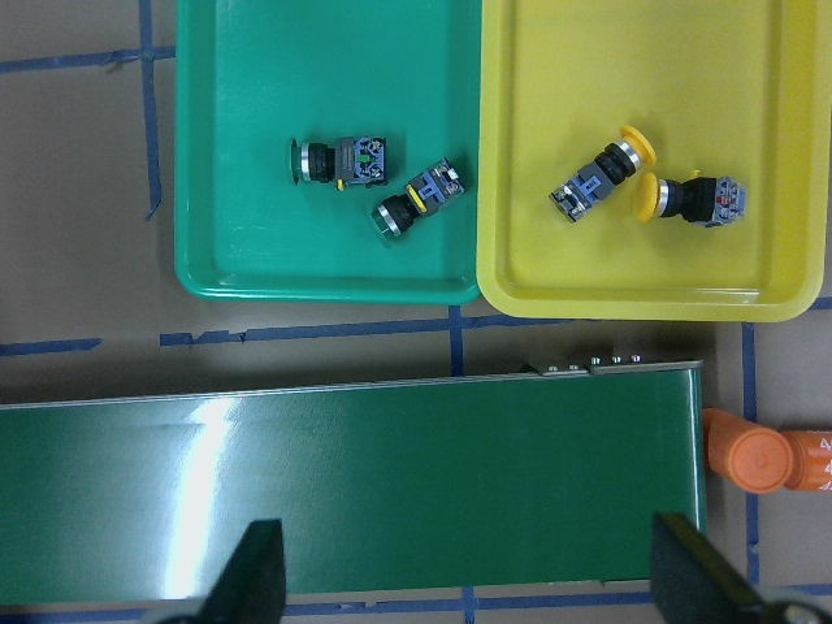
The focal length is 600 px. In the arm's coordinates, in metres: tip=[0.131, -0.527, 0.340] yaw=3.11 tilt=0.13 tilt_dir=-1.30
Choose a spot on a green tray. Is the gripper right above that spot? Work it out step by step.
Green tray: at (273, 72)
Spot straight below the gripper: (453, 399)
Gap right in the image: about -0.140 m
Gap up in the image: about 0.263 m
Image right, in the arm's axes = (cos(yaw), sin(yaw)) = (cos(3.11), sin(3.11)) = (-1.000, 0.032)
Image up, in the arm's axes = (-sin(yaw), cos(yaw)) = (-0.032, -1.000)
Move = gap right * image right + gap up * image up = -0.140 * (-1.000, 0.032) + 0.263 * (-0.032, -1.000) = (0.132, -0.267) m
Goal = tip + move = (0.131, -0.527) + (0.132, -0.267) = (0.263, -0.794) m
Length of the move = sqrt(0.132^2 + (-0.267)^2) = 0.298 m
Lined up (within 0.02 m)? 0.298 >= 0.02, so no
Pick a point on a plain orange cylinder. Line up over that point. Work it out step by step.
Plain orange cylinder: at (810, 445)
Spot straight below the gripper: (453, 399)
Gap right in the image: about 0.277 m
Gap up in the image: about -0.046 m
Image right, in the arm's axes = (cos(yaw), sin(yaw)) = (cos(3.11), sin(3.11)) = (-1.000, 0.032)
Image up, in the arm's axes = (-sin(yaw), cos(yaw)) = (-0.032, -1.000)
Move = gap right * image right + gap up * image up = 0.277 * (-1.000, 0.032) + (-0.046) * (-0.032, -1.000) = (-0.276, 0.055) m
Goal = tip + move = (0.131, -0.527) + (-0.276, 0.055) = (-0.145, -0.472) m
Length of the move = sqrt((-0.276)^2 + 0.055^2) = 0.281 m
Lined up already (within 0.02 m)? 0.281 >= 0.02, so no
